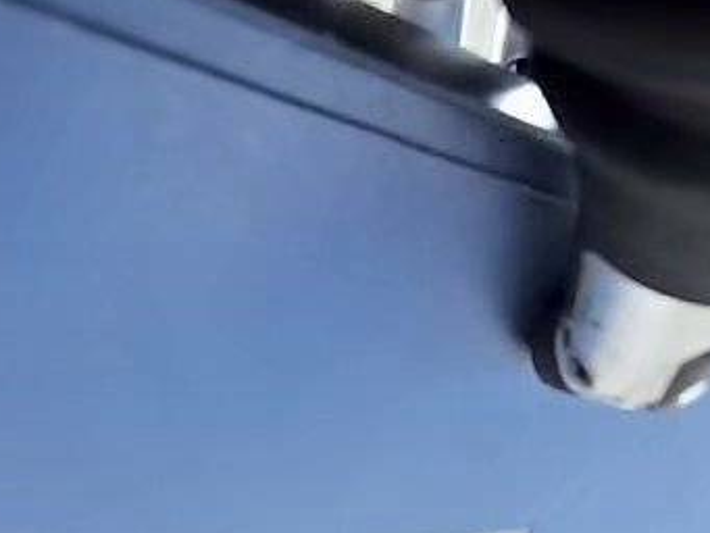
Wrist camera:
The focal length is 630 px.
Can you tell how far the spot at [30, 450] is from the camera (centimeters)? Return JSON.
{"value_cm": 8.0}

how far away is the spot at [80, 175] from the camera in this shot
Answer in centimeters. Return JSON.
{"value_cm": 6.7}

Can you tell how far the spot at [694, 338] is from the camera (centimeters)? Return JSON.
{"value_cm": 7.8}

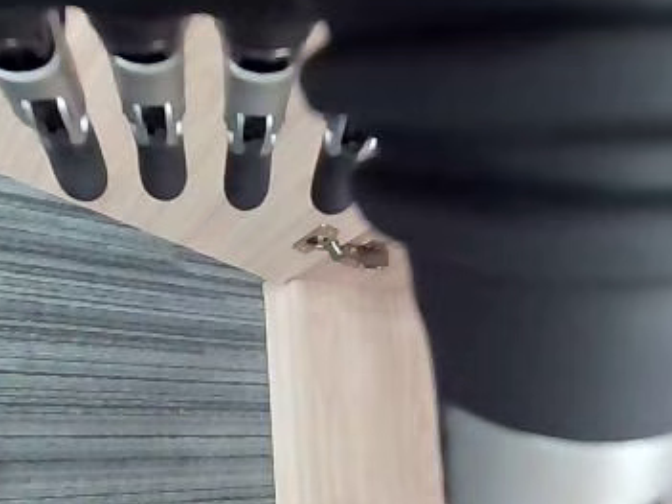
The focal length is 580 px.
Can you tell how far the spot at [18, 33] is from the camera (centimeters)? Return JSON.
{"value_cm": 9.2}

how far away is the spot at [380, 313] from the camera in this shot
Answer in centimeters. Return JSON.
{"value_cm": 72.7}

Can you tell how far the spot at [201, 6] is from the camera (centimeters)? Return JSON.
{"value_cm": 6.9}

